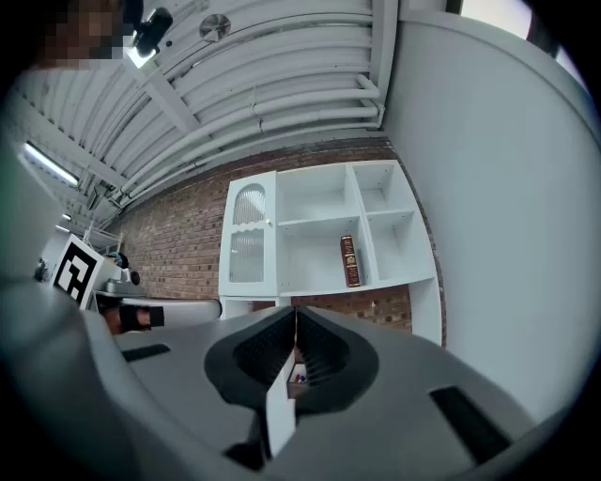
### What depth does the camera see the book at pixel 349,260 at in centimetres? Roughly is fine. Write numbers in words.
fifty-eight centimetres

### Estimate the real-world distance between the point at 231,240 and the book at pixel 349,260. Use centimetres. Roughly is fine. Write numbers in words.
fifty-six centimetres

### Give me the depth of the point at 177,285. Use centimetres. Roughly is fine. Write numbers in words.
one hundred two centimetres

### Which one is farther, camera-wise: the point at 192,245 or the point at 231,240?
the point at 192,245

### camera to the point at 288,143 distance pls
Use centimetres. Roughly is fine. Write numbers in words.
one hundred twenty-seven centimetres

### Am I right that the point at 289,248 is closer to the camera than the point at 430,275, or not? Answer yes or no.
no

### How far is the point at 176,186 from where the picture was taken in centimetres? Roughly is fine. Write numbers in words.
one hundred forty-seven centimetres

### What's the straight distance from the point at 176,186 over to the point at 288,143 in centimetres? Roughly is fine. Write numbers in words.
one hundred fifty-eight centimetres

